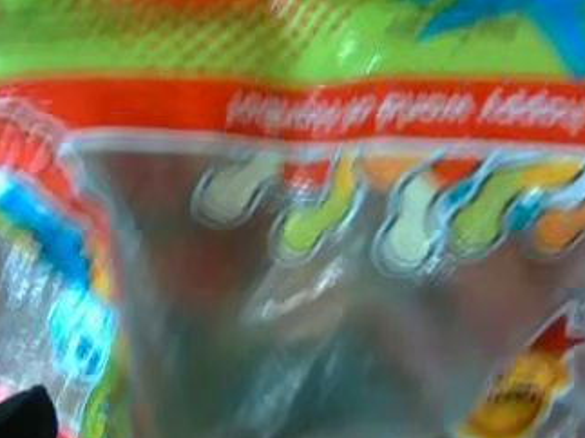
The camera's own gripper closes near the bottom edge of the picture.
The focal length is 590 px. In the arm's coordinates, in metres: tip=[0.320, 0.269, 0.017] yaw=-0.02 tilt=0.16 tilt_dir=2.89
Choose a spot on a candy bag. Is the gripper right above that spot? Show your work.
Candy bag: at (361, 227)
Spot straight below the gripper: (350, 359)
Gap right in the image ≈ 0.000 m
Gap up in the image ≈ 0.026 m
Image right, in the arm's axes = (cos(yaw), sin(yaw)) = (cos(-0.02), sin(-0.02)) = (1.000, -0.020)
Image up, in the arm's axes = (-sin(yaw), cos(yaw)) = (0.020, 1.000)
Move = gap right × image right + gap up × image up = 0.000 × (1.000, -0.020) + 0.026 × (0.020, 1.000) = (0.001, 0.026) m
Goal = tip + move = (0.320, 0.269) + (0.001, 0.026) = (0.321, 0.295) m
Distance to move = √(0.001² + 0.026²) = 0.026 m
Lined up (within 0.02 m)? 0.026 ≥ 0.02, so no
